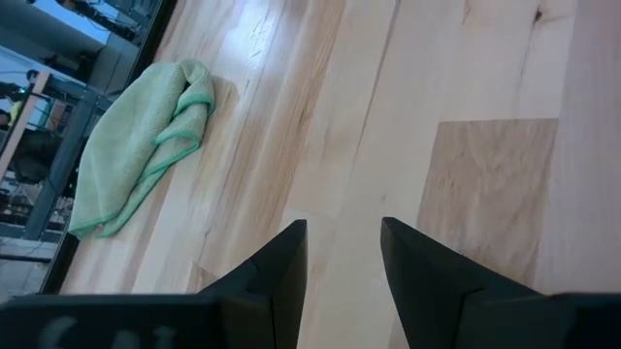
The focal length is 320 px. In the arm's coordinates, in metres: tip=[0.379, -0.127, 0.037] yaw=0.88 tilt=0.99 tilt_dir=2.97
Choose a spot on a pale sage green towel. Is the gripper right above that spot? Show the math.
Pale sage green towel: pixel (146, 145)
Where the gripper would land: (397, 255)
Offset right in the picture ~ -0.259 m
Offset up in the picture ~ 0.148 m
Picture right, in the arm's axes = (cos(yaw), sin(yaw)) = (cos(0.88), sin(0.88)) = (0.637, 0.771)
Picture up, in the arm's axes = (-sin(yaw), cos(yaw)) = (-0.771, 0.637)
Move = offset right * picture right + offset up * picture up = -0.259 * (0.637, 0.771) + 0.148 * (-0.771, 0.637) = (-0.279, -0.105) m
Target = tip + move = (0.379, -0.127) + (-0.279, -0.105) = (0.100, -0.232) m
Length of the move = sqrt((-0.279)**2 + (-0.105)**2) = 0.298 m
Lined up (within 0.02 m)? 0.298 >= 0.02, so no
